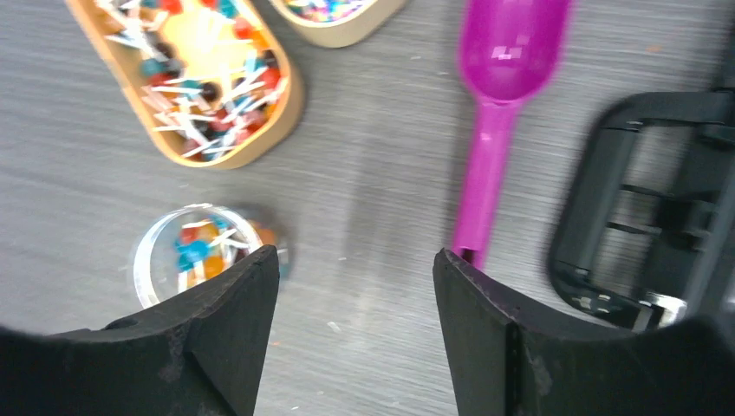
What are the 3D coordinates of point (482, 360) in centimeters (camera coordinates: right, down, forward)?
(2.9, 3.6, 9.1)

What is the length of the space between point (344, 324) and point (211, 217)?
12.1 centimetres

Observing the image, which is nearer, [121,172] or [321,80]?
[321,80]

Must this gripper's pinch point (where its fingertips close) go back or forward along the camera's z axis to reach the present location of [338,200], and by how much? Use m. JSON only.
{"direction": "forward", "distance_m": 0.126}

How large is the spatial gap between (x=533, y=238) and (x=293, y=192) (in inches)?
6.83

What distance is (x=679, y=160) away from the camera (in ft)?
0.79

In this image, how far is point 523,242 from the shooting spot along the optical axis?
25.7cm

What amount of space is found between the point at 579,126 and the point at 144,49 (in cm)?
31.5

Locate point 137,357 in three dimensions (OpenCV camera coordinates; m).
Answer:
(-0.034, 0.022, 0.056)

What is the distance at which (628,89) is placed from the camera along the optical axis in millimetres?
246

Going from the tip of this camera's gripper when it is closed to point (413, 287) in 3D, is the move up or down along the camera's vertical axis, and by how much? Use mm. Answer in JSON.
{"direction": "down", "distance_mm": 35}

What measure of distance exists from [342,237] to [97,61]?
24.8cm

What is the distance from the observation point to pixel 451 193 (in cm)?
26.4

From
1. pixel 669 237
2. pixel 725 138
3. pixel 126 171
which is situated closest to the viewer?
pixel 725 138

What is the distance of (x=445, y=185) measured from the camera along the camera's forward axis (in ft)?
0.87

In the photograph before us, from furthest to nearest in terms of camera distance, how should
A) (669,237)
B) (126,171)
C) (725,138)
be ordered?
(126,171)
(669,237)
(725,138)

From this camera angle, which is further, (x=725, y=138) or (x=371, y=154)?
(x=371, y=154)

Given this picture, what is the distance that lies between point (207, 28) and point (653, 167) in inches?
12.92

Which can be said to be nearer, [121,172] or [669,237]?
[669,237]

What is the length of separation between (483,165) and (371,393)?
0.18 meters

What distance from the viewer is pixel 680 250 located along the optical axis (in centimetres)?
21.0

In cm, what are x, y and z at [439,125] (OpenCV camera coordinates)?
(5.4, -6.2, 26.4)

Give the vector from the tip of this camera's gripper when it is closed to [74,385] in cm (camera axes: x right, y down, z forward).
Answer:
(-3.4, 0.4, -10.1)

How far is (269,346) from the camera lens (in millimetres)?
285

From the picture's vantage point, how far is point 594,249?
0.23m

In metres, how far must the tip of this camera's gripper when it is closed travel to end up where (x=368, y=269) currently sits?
0.13

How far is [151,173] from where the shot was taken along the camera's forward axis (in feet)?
0.97
